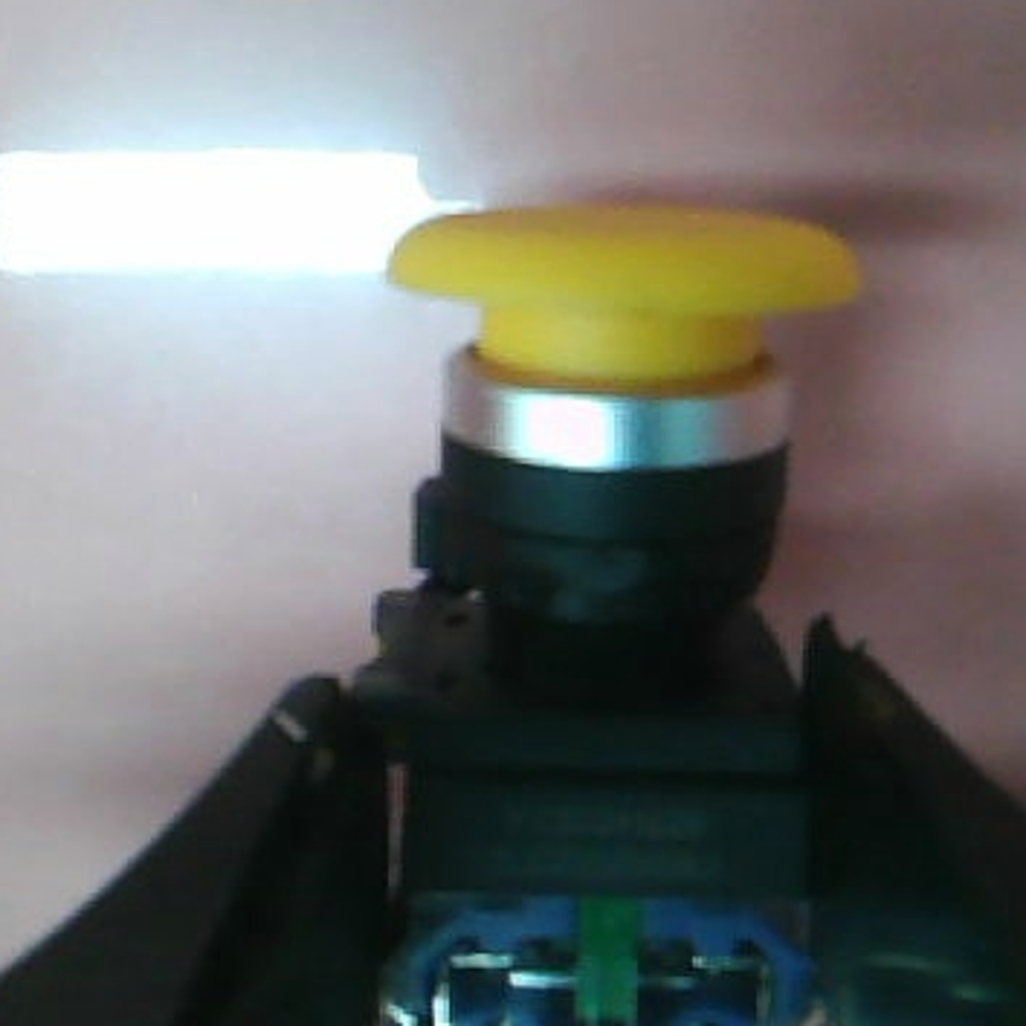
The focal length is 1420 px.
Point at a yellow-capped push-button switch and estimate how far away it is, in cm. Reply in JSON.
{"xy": [621, 299], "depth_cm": 10.1}
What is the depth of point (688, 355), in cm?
10.5
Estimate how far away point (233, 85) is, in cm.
15.8
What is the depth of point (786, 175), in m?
0.158
